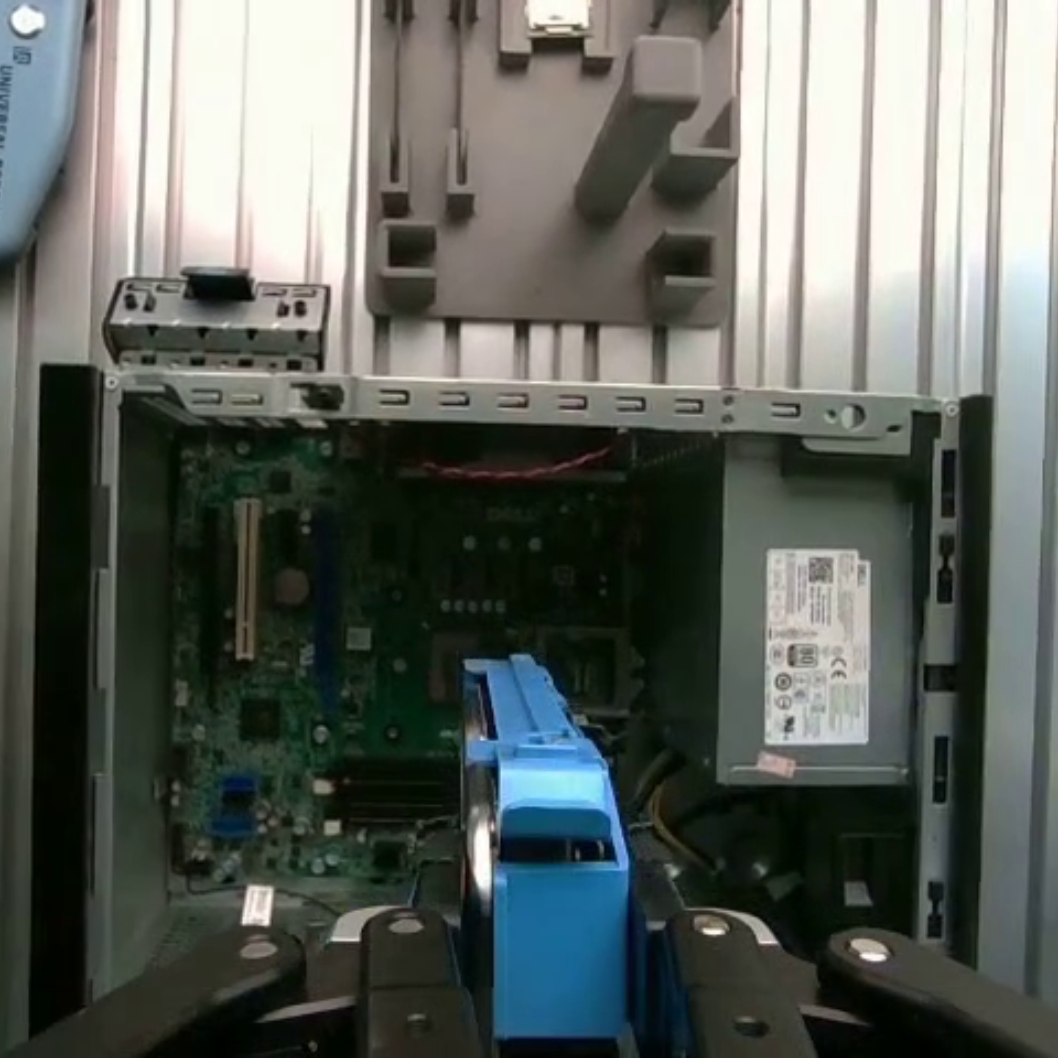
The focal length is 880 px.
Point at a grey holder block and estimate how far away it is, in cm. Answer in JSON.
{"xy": [662, 87], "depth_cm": 35.7}
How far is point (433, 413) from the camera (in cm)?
32.3
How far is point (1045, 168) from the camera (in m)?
0.514
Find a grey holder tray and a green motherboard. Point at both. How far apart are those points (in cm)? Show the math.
Grey holder tray: pixel (554, 137), depth ≈ 49.3 cm
Green motherboard: pixel (342, 567), depth ≈ 47.6 cm
Offset across the image ≈ 27.0 cm
Depth offset = 49.3 - 47.6 = 1.7 cm
Distance = sqrt(offset across the image^2 + depth offset^2) = sqrt(27.0^2 + 1.7^2) = 27.1 cm
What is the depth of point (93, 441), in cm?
31.8
